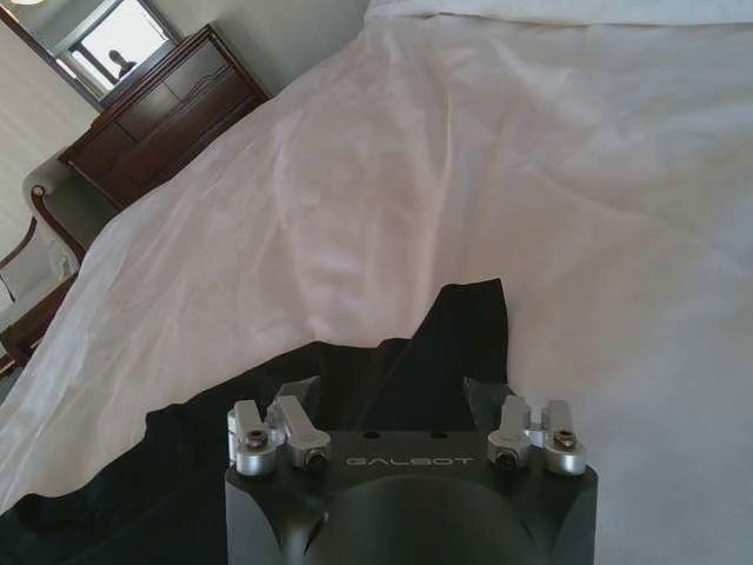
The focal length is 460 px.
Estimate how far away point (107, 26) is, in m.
2.71
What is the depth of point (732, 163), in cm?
25.7
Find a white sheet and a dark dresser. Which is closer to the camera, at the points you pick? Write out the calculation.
White sheet: pixel (571, 164), depth ≈ 34.9 cm
Dark dresser: pixel (200, 88), depth ≈ 259.6 cm
Comparison: 34.9 < 259.6
Closer: white sheet
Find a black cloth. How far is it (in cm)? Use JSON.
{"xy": [153, 509], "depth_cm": 34.8}
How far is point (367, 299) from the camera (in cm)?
38.8
